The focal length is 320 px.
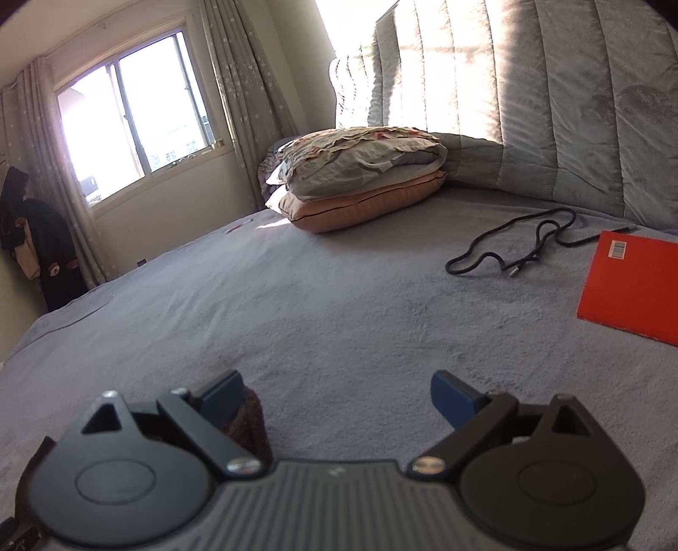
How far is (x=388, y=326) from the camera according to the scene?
0.353 m

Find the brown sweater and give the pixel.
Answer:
(249, 423)

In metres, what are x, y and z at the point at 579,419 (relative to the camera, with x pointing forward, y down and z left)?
(0.064, 0.034, -0.068)

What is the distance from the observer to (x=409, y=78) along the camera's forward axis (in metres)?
0.776

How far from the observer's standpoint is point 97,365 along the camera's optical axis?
1.668ft

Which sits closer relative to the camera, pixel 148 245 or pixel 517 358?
pixel 517 358

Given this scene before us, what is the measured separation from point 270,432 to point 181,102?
9.037 ft

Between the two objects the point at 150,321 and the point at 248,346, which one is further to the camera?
the point at 150,321

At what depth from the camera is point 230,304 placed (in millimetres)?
556

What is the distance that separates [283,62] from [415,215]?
2.242 meters

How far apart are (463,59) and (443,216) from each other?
0.411m

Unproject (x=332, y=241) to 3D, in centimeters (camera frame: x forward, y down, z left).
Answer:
(68.9, -12.5, 0.9)

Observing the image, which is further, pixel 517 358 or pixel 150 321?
pixel 150 321

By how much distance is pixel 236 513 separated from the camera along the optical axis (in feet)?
0.139

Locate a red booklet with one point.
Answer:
(632,283)

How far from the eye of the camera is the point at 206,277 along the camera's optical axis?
2.522 ft

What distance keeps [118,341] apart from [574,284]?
0.832 metres

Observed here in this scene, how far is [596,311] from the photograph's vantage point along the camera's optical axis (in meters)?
0.244

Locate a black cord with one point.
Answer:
[516, 246]

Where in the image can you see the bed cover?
[340, 306]

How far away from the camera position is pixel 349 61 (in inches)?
42.52
